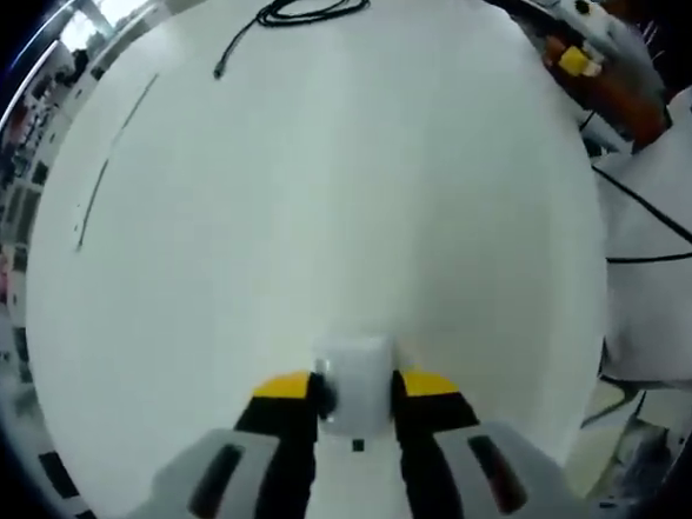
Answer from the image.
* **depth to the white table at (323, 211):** 15 cm
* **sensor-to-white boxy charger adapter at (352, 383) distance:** 9 cm
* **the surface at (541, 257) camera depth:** 13 cm
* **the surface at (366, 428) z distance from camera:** 9 cm
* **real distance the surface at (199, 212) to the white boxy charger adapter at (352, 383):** 16 cm
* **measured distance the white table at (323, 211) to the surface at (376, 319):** 7 cm
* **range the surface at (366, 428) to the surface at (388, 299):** 7 cm
